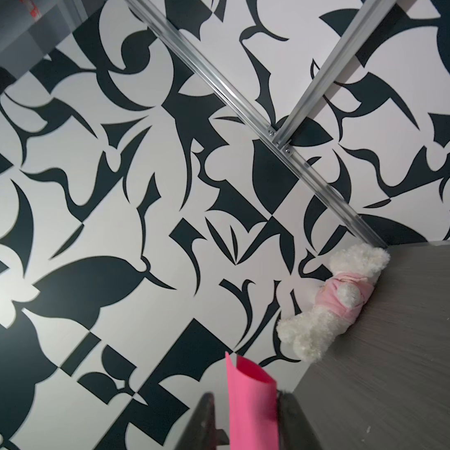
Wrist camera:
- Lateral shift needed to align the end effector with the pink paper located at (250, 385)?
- left 2 millimetres
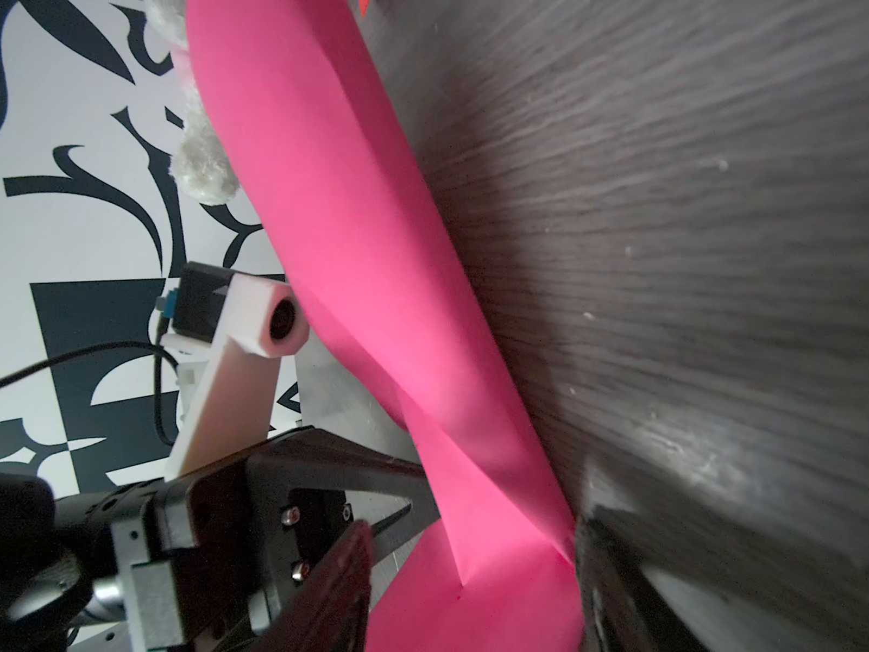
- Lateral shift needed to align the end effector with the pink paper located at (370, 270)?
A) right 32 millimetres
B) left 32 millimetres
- B) left 32 millimetres
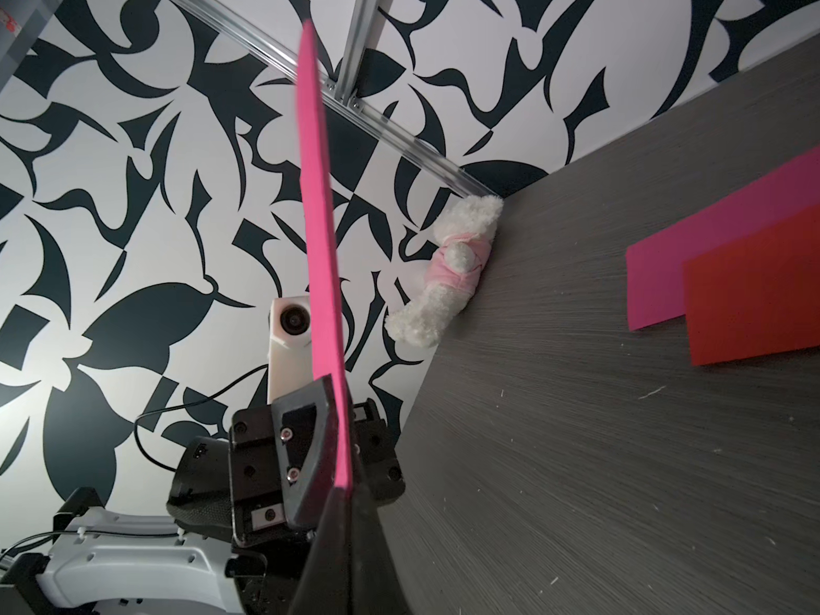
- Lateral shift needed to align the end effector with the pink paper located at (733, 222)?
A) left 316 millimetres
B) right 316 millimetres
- B) right 316 millimetres
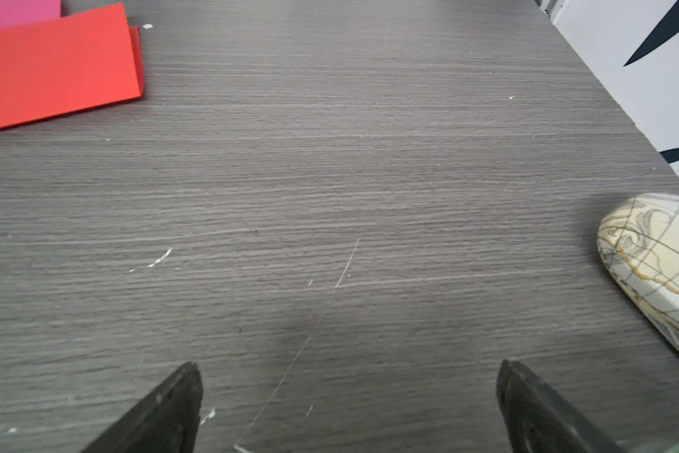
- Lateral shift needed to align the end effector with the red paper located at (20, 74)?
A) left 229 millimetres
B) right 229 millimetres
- A) left 229 millimetres
